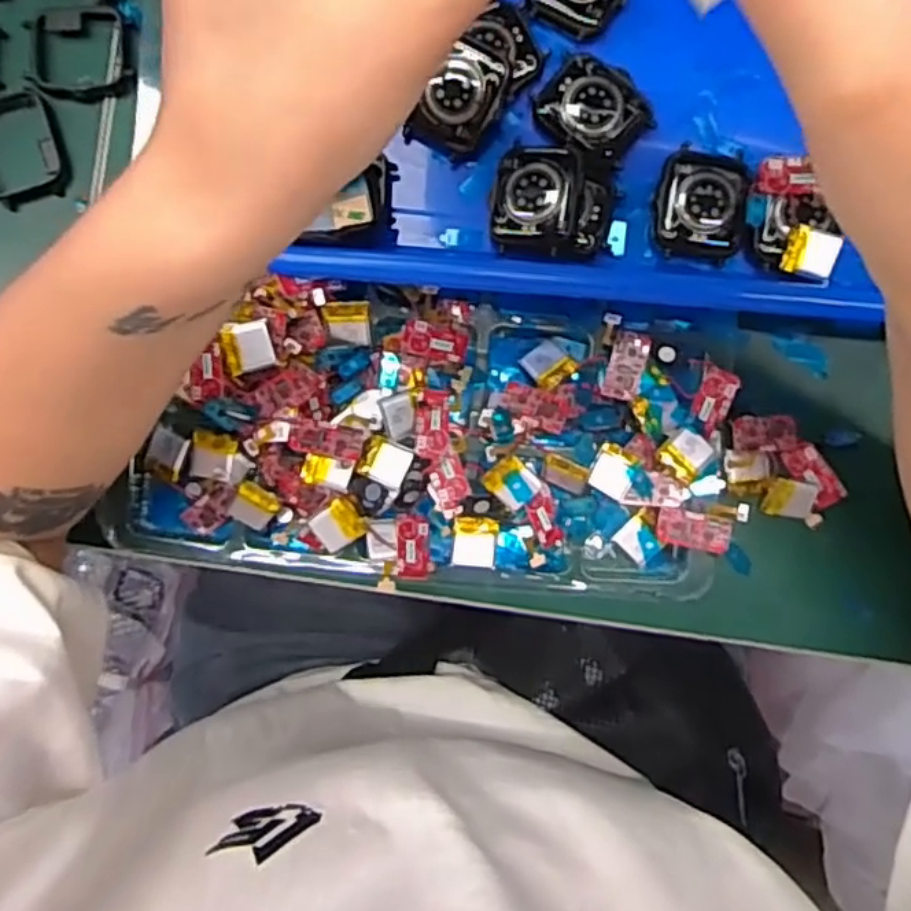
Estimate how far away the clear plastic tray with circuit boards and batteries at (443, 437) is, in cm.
34.0
